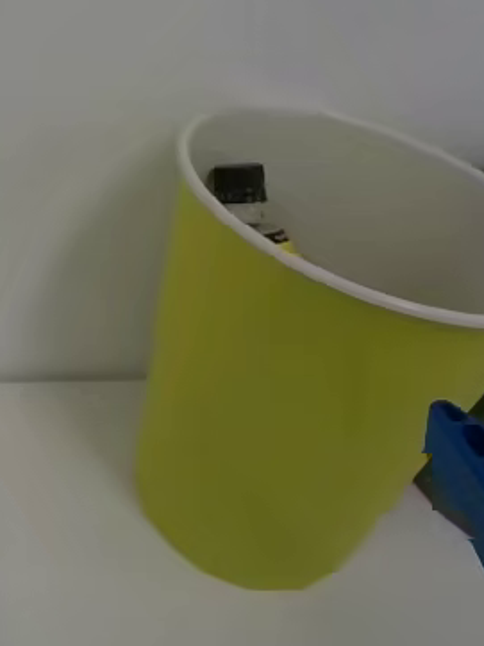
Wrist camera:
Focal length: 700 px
[request] Pixel (58, 384) nearer to the lens than pixel (222, 414)? Answer yes or no.
[reply] No.
[request] Give the depth of pixel (399, 332) relative to the camera. Answer in a sentence.
[reply] Measured from the camera, pixel (399, 332) is 29.0 centimeters away.
[request] Please report the distance between the lens and pixel (166, 182). Answer in a sentence.
[reply] The camera sees pixel (166, 182) at a depth of 43.1 centimeters.
[request] Is pixel (191, 416) less than 92 centimeters from the camera? Answer yes or no.
[reply] Yes.
[request] Give the depth of pixel (274, 420) relative to the camera. Answer in a sentence.
[reply] Pixel (274, 420) lies at roughly 34.0 centimeters from the camera.
[request] Distance, pixel (399, 332) to pixel (58, 384)? Answer in a sentence.
[reply] Between pixel (399, 332) and pixel (58, 384), the distance is 29.7 centimeters.
